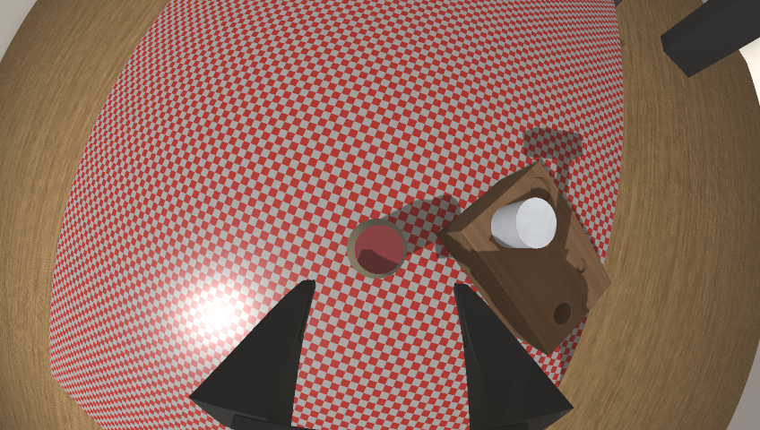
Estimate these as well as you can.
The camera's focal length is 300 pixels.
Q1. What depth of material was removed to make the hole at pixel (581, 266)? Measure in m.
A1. 0.005

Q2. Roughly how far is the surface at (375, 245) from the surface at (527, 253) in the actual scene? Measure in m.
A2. 0.123

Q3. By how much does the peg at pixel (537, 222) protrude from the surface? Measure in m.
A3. 0.039

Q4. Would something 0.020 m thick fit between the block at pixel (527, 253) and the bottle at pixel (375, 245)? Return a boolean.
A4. true

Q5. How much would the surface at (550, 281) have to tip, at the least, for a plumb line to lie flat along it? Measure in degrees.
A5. 90

